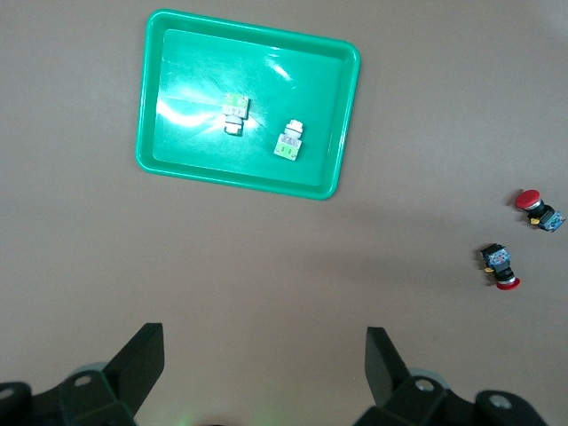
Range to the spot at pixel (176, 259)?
~61.8 centimetres

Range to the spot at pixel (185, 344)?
~65.0 centimetres

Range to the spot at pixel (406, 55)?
~56.2 centimetres

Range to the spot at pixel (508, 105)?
~58.0 centimetres

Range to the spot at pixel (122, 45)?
~54.9 centimetres

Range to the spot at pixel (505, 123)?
~58.6 centimetres

